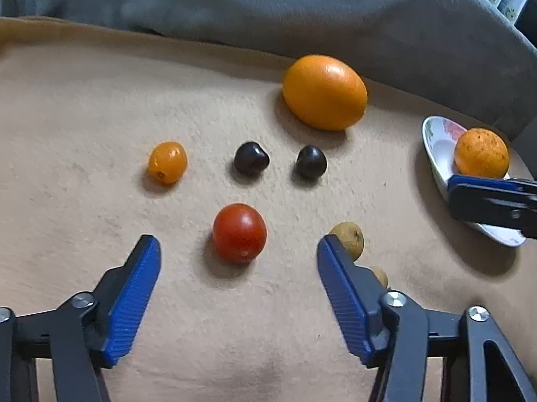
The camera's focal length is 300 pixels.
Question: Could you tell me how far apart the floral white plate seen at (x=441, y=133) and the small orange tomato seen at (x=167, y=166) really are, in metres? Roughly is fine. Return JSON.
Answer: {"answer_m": 0.31}

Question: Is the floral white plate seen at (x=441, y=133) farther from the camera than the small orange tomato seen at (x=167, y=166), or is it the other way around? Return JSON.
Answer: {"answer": "floral white plate"}

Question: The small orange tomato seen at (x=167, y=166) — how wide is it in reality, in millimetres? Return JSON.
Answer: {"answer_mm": 24}

